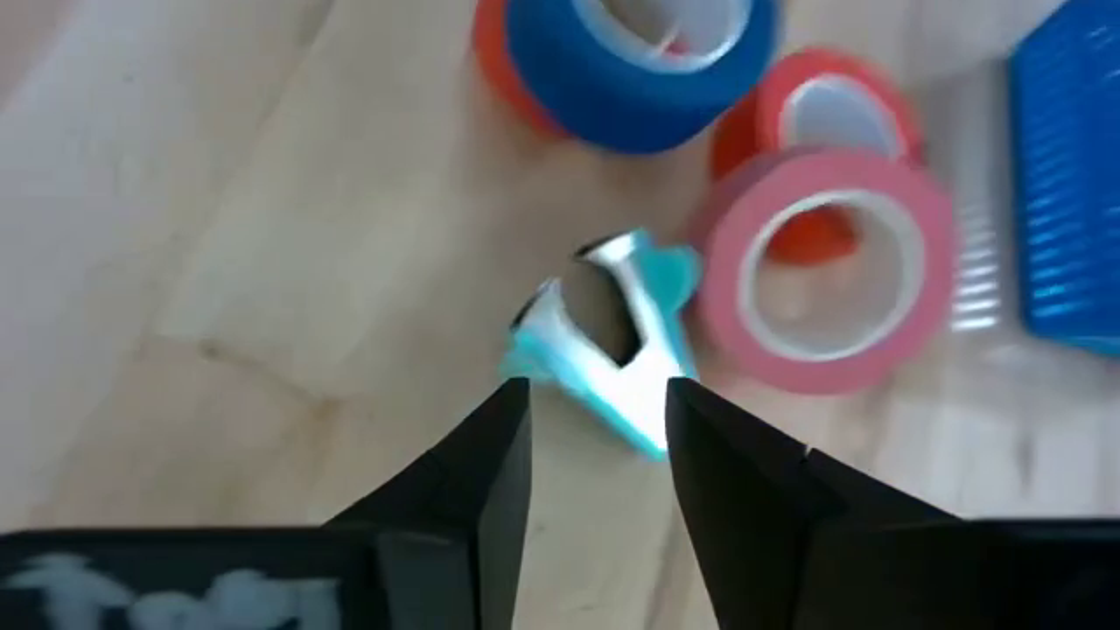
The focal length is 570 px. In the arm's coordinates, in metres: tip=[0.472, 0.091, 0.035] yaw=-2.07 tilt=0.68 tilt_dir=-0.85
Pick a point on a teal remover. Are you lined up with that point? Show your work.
Teal remover: pixel (644, 377)
Where the gripper would land, going straight down: (557, 426)
Error right in the image ≈ 0.017 m
Error up in the image ≈ 0.010 m
Image right, in the arm's axes = (cos(yaw), sin(yaw)) = (cos(-2.07), sin(-2.07)) = (-0.479, -0.878)
Image up, in the arm's axes = (-sin(yaw), cos(yaw)) = (0.878, -0.479)
Move = error right * image right + error up * image up = 0.017 * (-0.479, -0.878) + 0.010 * (0.878, -0.479) = (0.001, -0.020) m
Goal = tip + move = (0.472, 0.091) + (0.001, -0.020) = (0.473, 0.071) m
Length of the move = sqrt(0.001^2 + (-0.020)^2) = 0.02002 m
Lined up (within 0.02 m)? 0.02002 >= 0.02, so no
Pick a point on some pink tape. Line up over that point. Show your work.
Pink tape: pixel (821, 263)
Where the gripper would land, going straight down: (557, 426)
Error right in the image ≈ 0.086 m
Error up in the image ≈ 0.053 m
Image right, in the arm's axes = (cos(yaw), sin(yaw)) = (cos(-2.07), sin(-2.07)) = (-0.479, -0.878)
Image up, in the arm's axes = (-sin(yaw), cos(yaw)) = (0.878, -0.479)
Move = error right * image right + error up * image up = 0.086 * (-0.479, -0.878) + 0.053 * (0.878, -0.479) = (0.005, -0.101) m
Goal = tip + move = (0.472, 0.091) + (0.005, -0.101) = (0.477, -0.010) m
Length of the move = sqrt(0.005^2 + (-0.101)^2) = 0.101 m
Lined up before moving (within 0.02 m)? 0.101 >= 0.02, so no
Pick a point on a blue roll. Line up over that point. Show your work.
Blue roll: pixel (630, 62)
Where the gripper would land, going straight down: (557, 426)
Error right in the image ≈ 0.003 m
Error up in the image ≈ 0.072 m
Image right, in the arm's axes = (cos(yaw), sin(yaw)) = (cos(-2.07), sin(-2.07)) = (-0.479, -0.878)
Image up, in the arm's axes = (-sin(yaw), cos(yaw)) = (0.878, -0.479)
Move = error right * image right + error up * image up = 0.003 * (-0.479, -0.878) + 0.072 * (0.878, -0.479) = (0.062, -0.037) m
Goal = tip + move = (0.472, 0.091) + (0.062, -0.037) = (0.534, 0.054) m
Length of the move = sqrt(0.062^2 + (-0.037)^2) = 0.072 m
Lined up before moving (within 0.02 m)? 0.072 >= 0.02, so no
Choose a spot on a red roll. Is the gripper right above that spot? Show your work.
Red roll: pixel (823, 112)
Where the gripper would land, going straight down: (557, 426)
Error right in the image ≈ 0.075 m
Error up in the image ≈ 0.091 m
Image right, in the arm's axes = (cos(yaw), sin(yaw)) = (cos(-2.07), sin(-2.07)) = (-0.479, -0.878)
Image up, in the arm's axes = (-sin(yaw), cos(yaw)) = (0.878, -0.479)
Move = error right * image right + error up * image up = 0.075 * (-0.479, -0.878) + 0.091 * (0.878, -0.479) = (0.044, -0.109) m
Goal = tip + move = (0.472, 0.091) + (0.044, -0.109) = (0.516, -0.018) m
Length of the move = sqrt(0.044^2 + (-0.109)^2) = 0.118 m
Lined up (within 0.02 m)? 0.118 >= 0.02, so no
